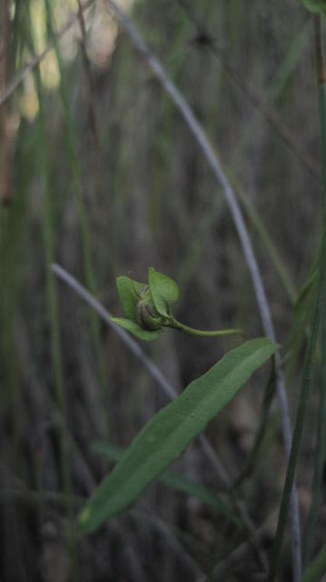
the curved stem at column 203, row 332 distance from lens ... 0.164 metres
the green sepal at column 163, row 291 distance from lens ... 0.162 metres
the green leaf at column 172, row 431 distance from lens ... 0.153 metres
